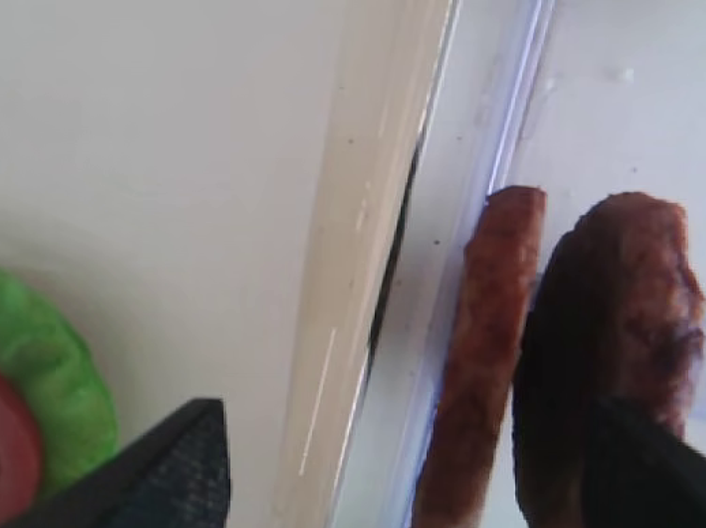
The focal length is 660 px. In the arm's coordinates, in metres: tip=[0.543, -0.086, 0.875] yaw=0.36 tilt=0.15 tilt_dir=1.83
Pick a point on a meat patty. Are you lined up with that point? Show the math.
Meat patty: pixel (503, 248)
Going straight down, the gripper lands at: (400, 317)
Error right in the image ≈ 0.019 m
Error up in the image ≈ 0.034 m
Image right, in the arm's axes = (cos(yaw), sin(yaw)) = (cos(0.36), sin(0.36)) = (0.936, 0.352)
Image up, in the arm's axes = (-sin(yaw), cos(yaw)) = (-0.352, 0.936)
Move = error right × image right + error up × image up = 0.019 × (0.936, 0.352) + 0.034 × (-0.352, 0.936) = (0.006, 0.039) m
Target = tip + move = (0.543, -0.086) + (0.006, 0.039) = (0.549, -0.047) m
Length of the move = √(0.006² + 0.039²) = 0.039 m
Lined up (within 0.02 m)? 0.039 ≥ 0.02, so no
